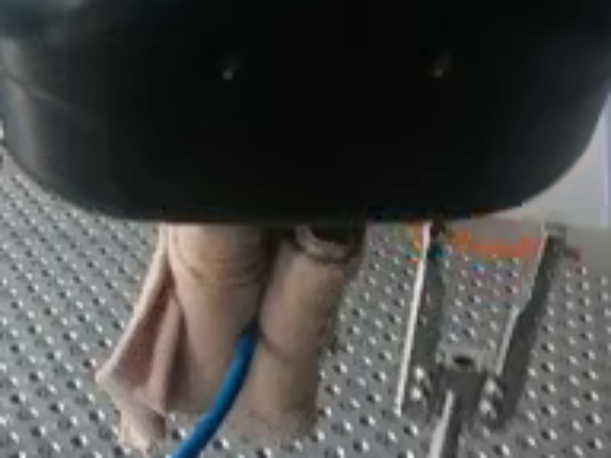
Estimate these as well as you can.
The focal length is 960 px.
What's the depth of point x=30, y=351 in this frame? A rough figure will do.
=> 48 centimeters.
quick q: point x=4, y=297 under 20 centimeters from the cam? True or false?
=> False.
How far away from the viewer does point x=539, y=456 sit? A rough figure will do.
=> 44 centimeters.
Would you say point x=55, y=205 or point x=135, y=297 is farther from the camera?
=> Point x=55, y=205.
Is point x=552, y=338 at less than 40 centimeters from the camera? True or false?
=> False.
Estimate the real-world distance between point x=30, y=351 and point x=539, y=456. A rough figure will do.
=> 25 centimeters.
